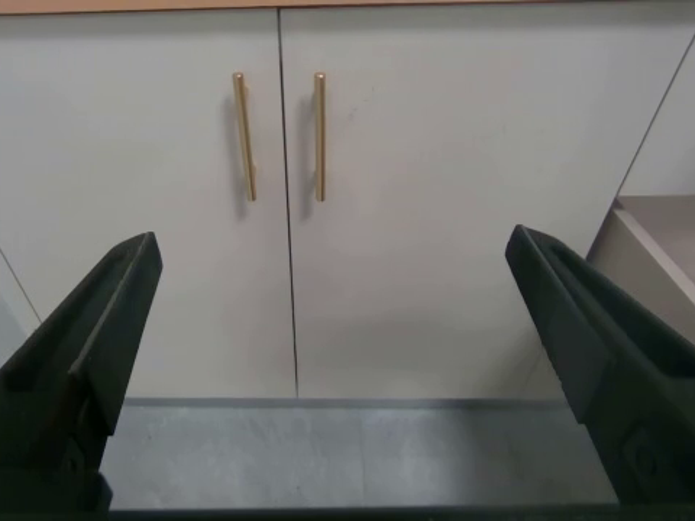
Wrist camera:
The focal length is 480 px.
- Quick one: depth of pixel (297, 385), in cm?
- That's 79.6 cm.
- Need the farther of pixel (440, 249) and pixel (13, 115) from the camera.
- Pixel (440, 249) is more distant.
- Let me check the distance from pixel (342, 113) to pixel (297, 385). (Unit: cm)
- Approximately 48.7 cm.
- How far into the scene is pixel (280, 433), counting from the camera, in cm?
- Depth: 87.9 cm.
- is pixel (120, 177) closer than 20 cm to the camera
- No.
- camera distance: pixel (456, 217) less than pixel (342, 113)?
- No.
- Distance between pixel (13, 115) and pixel (440, 249) please
(Unit: cm)
- It's about 52.3 cm.
